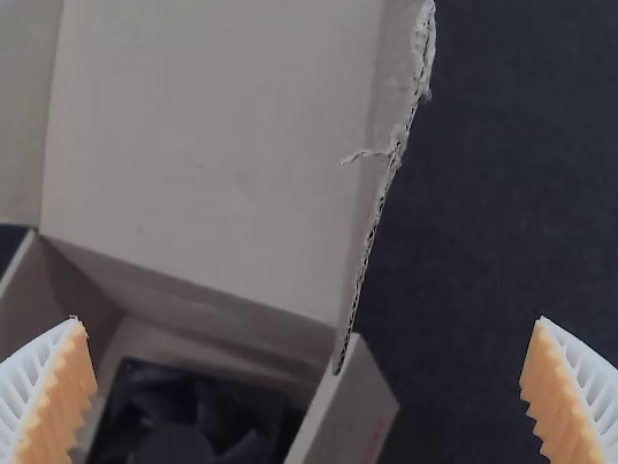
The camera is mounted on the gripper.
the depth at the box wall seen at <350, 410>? 22.3cm.
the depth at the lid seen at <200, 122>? 23.3cm.
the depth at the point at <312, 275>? 22.2cm.
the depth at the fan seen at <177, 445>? 26.7cm.
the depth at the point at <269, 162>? 22.3cm.
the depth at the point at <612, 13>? 38.2cm.
